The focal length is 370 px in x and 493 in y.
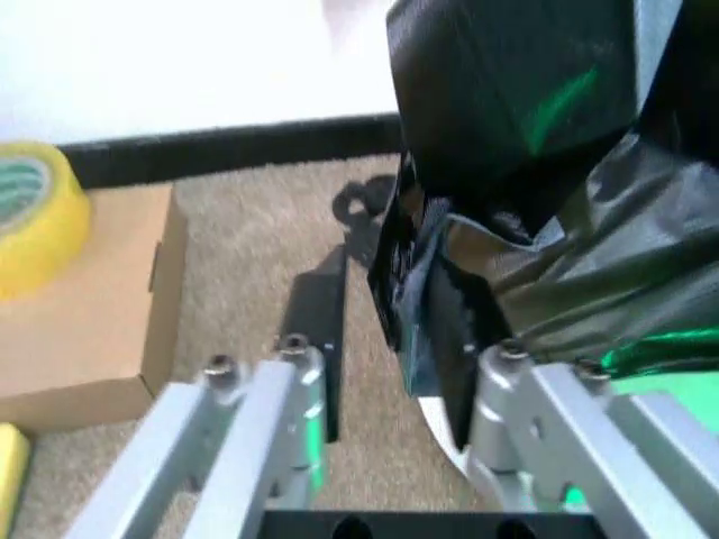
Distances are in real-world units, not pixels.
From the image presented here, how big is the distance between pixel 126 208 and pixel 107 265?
0.06 meters

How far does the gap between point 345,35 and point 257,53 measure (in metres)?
0.11

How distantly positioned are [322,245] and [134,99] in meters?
0.26

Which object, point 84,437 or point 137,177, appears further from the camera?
point 137,177

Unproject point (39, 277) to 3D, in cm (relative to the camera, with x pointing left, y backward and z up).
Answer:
(29.1, -32.7, -0.2)

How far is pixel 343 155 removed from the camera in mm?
524

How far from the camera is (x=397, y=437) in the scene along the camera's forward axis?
0.33m

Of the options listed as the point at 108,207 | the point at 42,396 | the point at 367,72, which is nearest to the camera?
the point at 42,396

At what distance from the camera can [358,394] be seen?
1.154 ft

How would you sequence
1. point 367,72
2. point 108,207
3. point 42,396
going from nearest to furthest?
1. point 42,396
2. point 108,207
3. point 367,72

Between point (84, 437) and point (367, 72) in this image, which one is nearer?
point (84, 437)

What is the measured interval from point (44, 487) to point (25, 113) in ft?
1.03

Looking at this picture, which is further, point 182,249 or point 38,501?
point 182,249

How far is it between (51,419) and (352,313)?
0.919ft

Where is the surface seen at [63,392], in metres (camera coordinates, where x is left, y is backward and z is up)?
(0.240, -0.291, -0.071)

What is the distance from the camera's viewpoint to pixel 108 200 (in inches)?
15.15

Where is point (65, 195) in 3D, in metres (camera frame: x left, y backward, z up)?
(0.277, -0.339, 0.056)

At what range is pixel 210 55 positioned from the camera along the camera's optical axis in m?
0.42

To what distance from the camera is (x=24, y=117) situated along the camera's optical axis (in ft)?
1.34

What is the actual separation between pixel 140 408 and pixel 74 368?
5.7cm

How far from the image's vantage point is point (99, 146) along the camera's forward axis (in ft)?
1.45

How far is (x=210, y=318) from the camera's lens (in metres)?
0.39

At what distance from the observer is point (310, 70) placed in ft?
1.48
